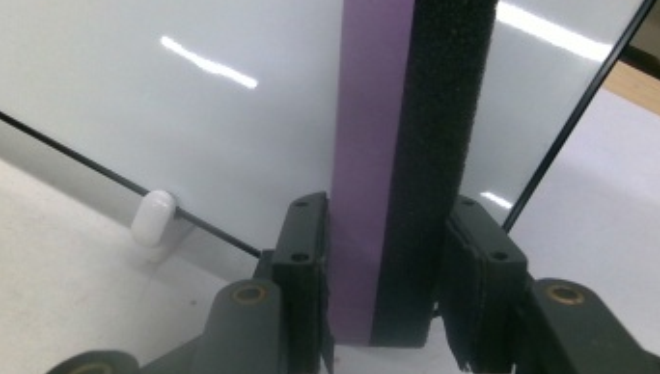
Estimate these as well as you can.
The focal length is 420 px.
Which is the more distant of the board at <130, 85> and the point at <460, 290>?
the board at <130, 85>
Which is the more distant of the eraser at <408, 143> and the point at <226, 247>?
the point at <226, 247>
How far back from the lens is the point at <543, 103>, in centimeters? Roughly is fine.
13cm
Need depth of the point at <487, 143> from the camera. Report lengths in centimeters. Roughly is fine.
13cm
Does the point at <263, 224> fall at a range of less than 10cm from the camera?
no
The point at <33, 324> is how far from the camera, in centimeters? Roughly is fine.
15cm
